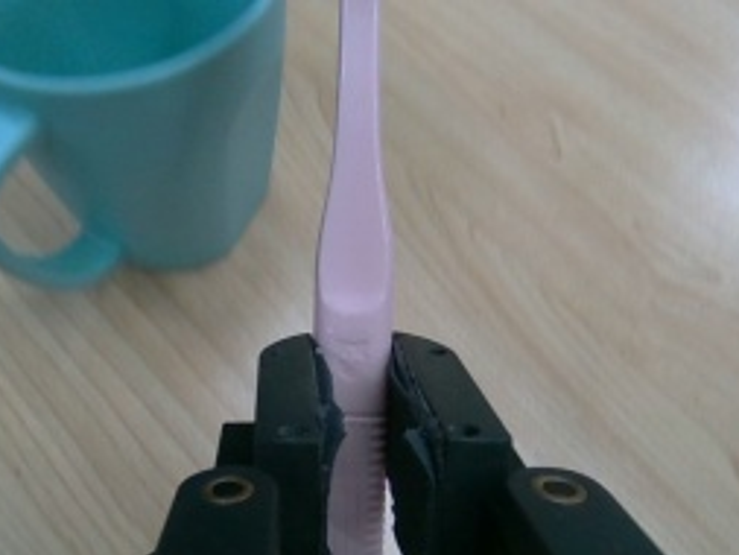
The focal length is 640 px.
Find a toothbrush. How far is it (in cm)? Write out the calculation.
Location: (354, 238)
Edges: (321, 350), (388, 351)
Span in pixels = √((388 - 321)² + (351 - 350)²) = 67 px
Real span ≈ 1.0 cm
Depth = focal length × real span / span in pixels = 640 × 1.0 / 67 = 9.6 cm
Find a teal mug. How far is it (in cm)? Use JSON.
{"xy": [127, 86], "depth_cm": 13.3}
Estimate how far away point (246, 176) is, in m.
0.200
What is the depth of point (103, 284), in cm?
22.8
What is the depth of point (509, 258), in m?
0.232
